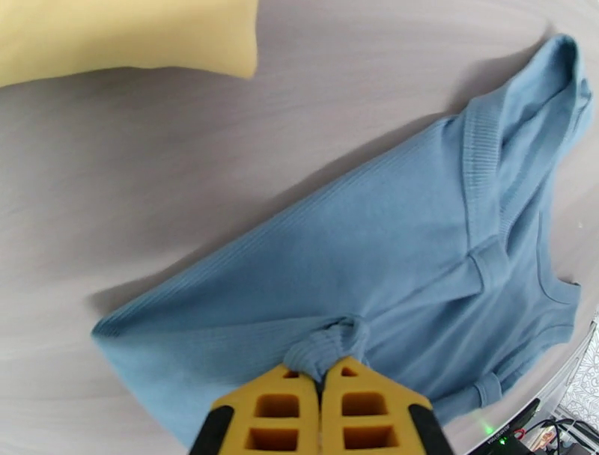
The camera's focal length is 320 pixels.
**Say the depth of the mustard cloth located at [127, 33]. Report lengths in m. Format: JSON**
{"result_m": 0.060}

**does point [206, 132] sit further than 0.06 meters away from the lens
Format: JSON**
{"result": true}

**Point [204, 124] vs point [515, 420]: is the first one farther from the camera? Format: JSON**
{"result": false}

**Checking: how far is the desk located at [112, 186] from my camera right now? Report lengths in m. Format: JSON**
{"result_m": 0.094}

**Point [498, 345] vs point [370, 340]: how much deeper into the scene is the first? Report lengths in m. Format: JSON**
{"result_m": 0.049}

**What depth would a depth sensor at the camera report for point [246, 181]? Report lengths in m. Format: JSON**
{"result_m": 0.110}

**Looking at this photo, what's the depth of point [465, 275]? Report lengths in m. Format: JSON**
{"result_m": 0.141}

